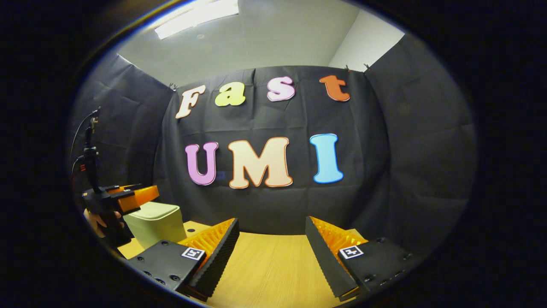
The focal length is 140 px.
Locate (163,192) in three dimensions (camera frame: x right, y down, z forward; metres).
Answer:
(-0.790, 0.211, 0.820)

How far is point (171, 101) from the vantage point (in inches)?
38.55

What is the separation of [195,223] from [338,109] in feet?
4.083

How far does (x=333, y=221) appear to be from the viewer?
63.8 cm

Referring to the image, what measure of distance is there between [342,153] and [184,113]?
1.145m

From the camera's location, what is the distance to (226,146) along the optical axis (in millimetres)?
772

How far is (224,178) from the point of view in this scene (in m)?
0.763

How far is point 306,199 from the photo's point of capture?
2.192ft

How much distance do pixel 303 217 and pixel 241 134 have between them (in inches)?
24.17

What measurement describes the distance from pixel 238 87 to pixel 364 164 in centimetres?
99.3

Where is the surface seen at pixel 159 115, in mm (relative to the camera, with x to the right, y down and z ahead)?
(-984, -527, 890)

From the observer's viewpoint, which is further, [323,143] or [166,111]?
[166,111]

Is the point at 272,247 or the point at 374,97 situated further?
the point at 374,97

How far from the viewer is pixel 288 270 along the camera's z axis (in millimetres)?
379

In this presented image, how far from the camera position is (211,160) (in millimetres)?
781

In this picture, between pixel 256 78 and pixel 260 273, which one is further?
pixel 256 78

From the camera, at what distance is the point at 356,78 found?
0.724 m
